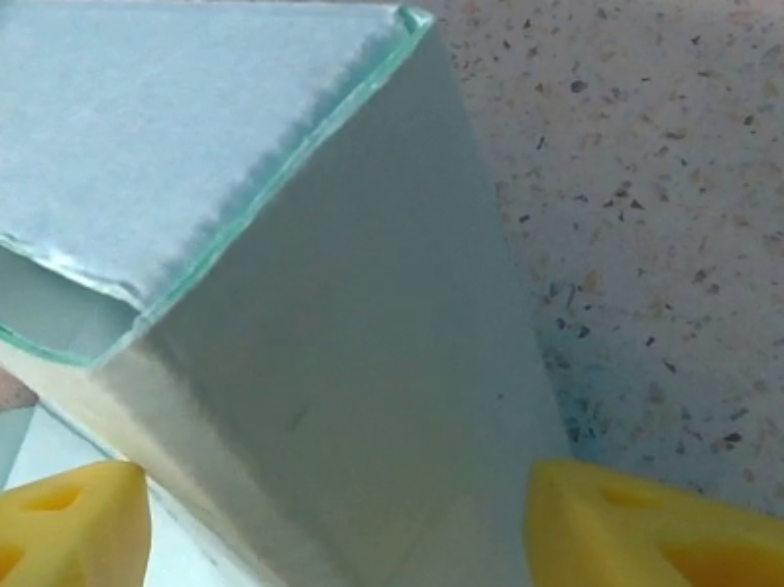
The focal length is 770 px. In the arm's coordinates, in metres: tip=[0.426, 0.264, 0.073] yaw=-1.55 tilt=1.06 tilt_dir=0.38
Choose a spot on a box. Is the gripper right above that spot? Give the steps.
Box: at (321, 322)
Spot straight below the gripper: (334, 497)
Error right in the image ≈ 0.014 m
Error up in the image ≈ 0.012 m
Image right, in the arm's axes = (cos(yaw), sin(yaw)) = (cos(-1.55), sin(-1.55)) = (0.021, -1.000)
Image up, in the arm's axes = (-sin(yaw), cos(yaw)) = (1.000, 0.021)
Move = error right × image right + error up × image up = 0.014 × (0.021, -1.000) + 0.012 × (1.000, 0.021) = (0.012, -0.014) m
Goal = tip + move = (0.426, 0.264) + (0.012, -0.014) = (0.438, 0.250) m
Distance to move = √(0.012² + (-0.014)²) = 0.018 m
Lined up (within 0.02 m)? 0.018 < 0.02, so yes
